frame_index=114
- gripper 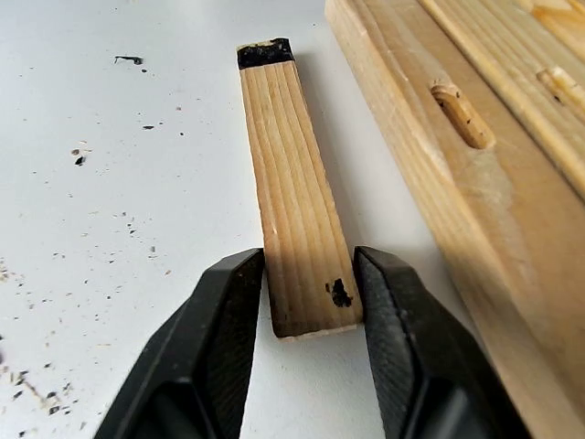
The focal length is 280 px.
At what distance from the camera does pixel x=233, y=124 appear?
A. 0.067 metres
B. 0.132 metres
B. 0.132 metres
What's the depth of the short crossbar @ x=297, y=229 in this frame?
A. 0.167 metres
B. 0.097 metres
B. 0.097 metres
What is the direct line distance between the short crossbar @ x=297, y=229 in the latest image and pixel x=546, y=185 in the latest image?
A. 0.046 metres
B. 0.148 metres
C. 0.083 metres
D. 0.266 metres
C. 0.083 metres
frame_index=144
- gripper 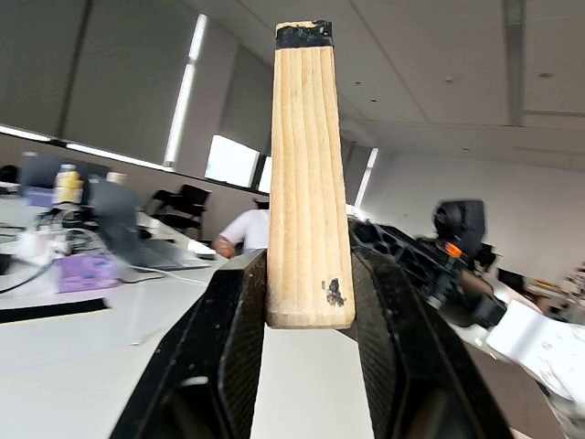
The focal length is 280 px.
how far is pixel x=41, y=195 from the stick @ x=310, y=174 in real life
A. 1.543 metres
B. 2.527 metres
A. 1.543 metres
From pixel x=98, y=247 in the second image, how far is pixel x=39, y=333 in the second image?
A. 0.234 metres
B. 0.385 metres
B. 0.385 metres
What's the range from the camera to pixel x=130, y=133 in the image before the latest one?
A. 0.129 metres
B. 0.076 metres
A. 0.129 metres
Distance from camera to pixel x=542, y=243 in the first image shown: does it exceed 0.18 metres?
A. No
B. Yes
A. No
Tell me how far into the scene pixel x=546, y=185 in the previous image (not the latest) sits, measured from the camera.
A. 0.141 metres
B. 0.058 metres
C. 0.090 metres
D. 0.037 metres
C. 0.090 metres
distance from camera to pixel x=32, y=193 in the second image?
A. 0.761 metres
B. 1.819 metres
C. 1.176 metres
C. 1.176 metres
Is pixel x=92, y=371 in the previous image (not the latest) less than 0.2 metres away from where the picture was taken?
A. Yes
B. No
A. Yes
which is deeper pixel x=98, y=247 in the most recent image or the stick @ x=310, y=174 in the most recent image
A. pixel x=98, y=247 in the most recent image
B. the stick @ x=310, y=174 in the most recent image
A. pixel x=98, y=247 in the most recent image
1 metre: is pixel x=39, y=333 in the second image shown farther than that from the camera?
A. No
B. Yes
A. No
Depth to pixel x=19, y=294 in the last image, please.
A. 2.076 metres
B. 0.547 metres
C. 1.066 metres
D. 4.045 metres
B. 0.547 metres
